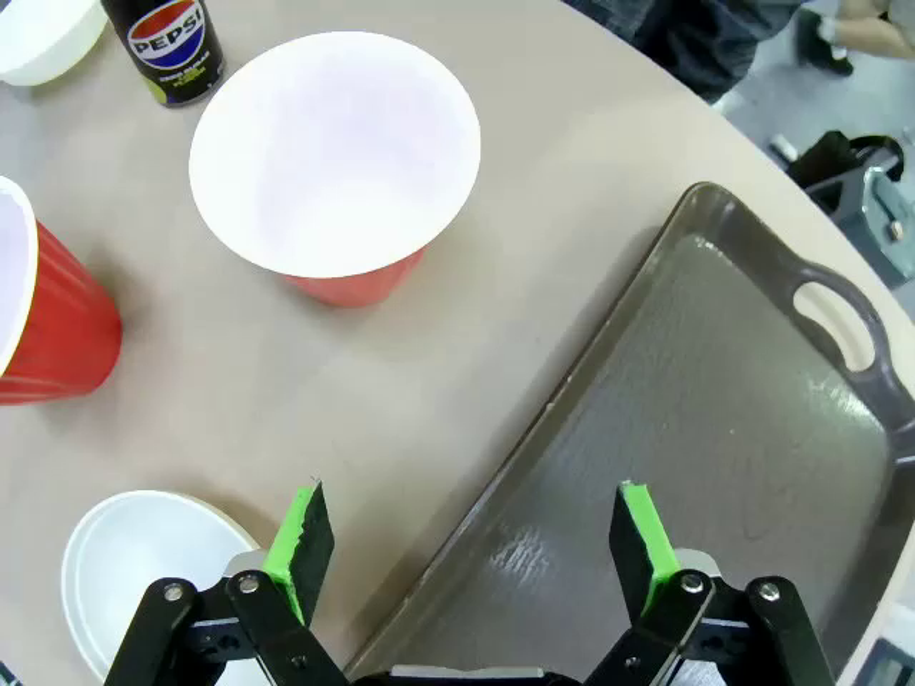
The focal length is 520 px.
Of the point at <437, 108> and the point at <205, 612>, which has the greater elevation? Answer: the point at <205, 612>
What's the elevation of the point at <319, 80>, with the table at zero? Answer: ~10.2cm
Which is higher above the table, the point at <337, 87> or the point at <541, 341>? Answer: the point at <337, 87>
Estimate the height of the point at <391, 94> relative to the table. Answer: ~10.0cm
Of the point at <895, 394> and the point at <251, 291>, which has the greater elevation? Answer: the point at <895, 394>
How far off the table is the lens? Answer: ~25.0cm
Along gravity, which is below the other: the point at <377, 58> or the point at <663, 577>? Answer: the point at <377, 58>
